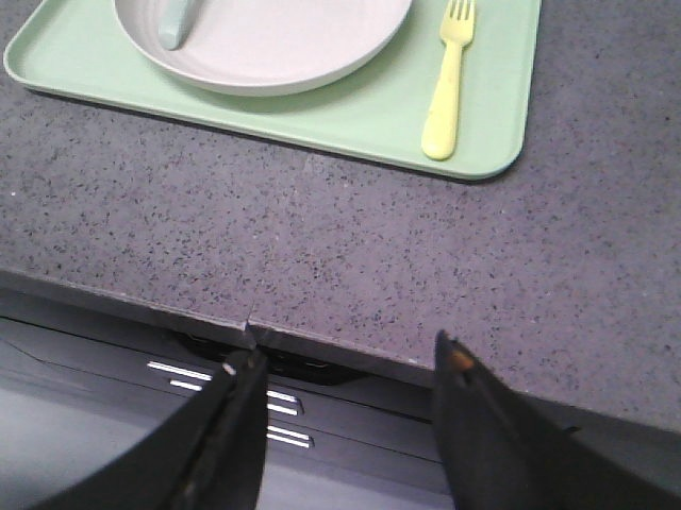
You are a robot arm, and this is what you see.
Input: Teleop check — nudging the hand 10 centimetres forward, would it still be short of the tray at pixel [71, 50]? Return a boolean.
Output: true
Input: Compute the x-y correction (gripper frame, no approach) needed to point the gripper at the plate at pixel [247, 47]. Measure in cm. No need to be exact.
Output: It's 7 centimetres left and 7 centimetres up in the gripper's frame.
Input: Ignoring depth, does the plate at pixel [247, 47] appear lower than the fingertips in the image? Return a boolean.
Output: False.
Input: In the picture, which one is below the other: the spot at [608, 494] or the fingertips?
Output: In the picture, the spot at [608, 494] is below the fingertips.
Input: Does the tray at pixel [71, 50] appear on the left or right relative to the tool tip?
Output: Going by the photo, left.
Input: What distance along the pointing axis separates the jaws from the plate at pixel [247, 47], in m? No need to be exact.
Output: Close to 0.33 metres.
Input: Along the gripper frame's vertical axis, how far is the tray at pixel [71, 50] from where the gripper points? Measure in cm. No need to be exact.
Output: In the gripper frame, the vertical correction needed to align with the tray at pixel [71, 50] is 7 centimetres up.
